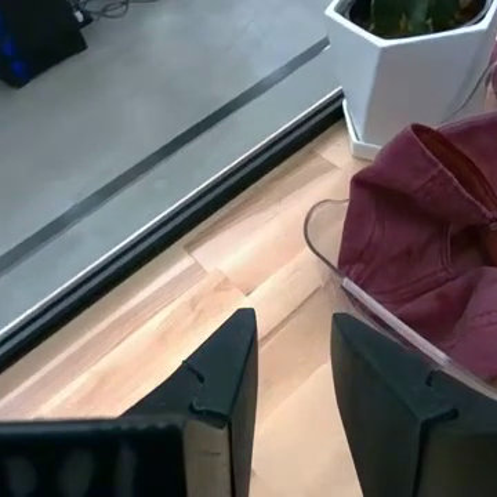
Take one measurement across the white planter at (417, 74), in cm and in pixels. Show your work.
True size ≈ 12.0 cm
Endpoints: (337, 74), (481, 74)
Apparent size = 481 - 337 = 144 px
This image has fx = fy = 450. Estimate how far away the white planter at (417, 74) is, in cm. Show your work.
Depth = focal length × true size / apparent size = 450 × 12.0 / 144 = 37.5 cm
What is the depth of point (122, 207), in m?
1.824
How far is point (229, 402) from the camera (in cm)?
6.4
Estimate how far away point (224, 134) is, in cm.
198.0
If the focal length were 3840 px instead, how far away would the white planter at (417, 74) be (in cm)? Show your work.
Depth = focal length × true size / apparent size = 3840 × 12.0 / 144 = 320.0 cm
